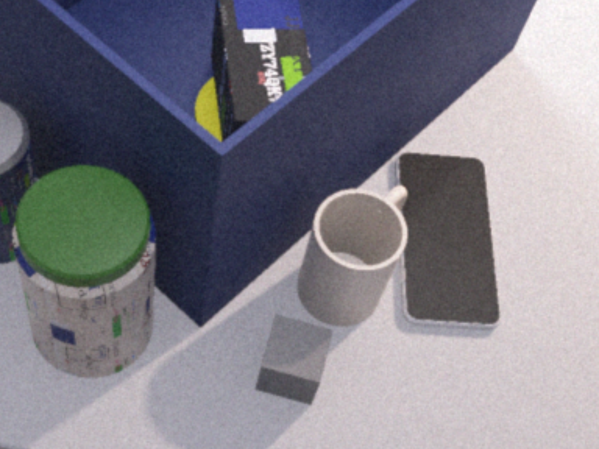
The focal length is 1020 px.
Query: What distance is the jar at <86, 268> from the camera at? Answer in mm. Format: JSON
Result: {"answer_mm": 592}
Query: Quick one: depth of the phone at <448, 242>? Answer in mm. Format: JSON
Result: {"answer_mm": 806}
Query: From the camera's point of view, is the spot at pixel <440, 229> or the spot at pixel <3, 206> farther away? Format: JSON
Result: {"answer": "spot at pixel <440, 229>"}
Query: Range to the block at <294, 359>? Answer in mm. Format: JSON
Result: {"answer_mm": 697}
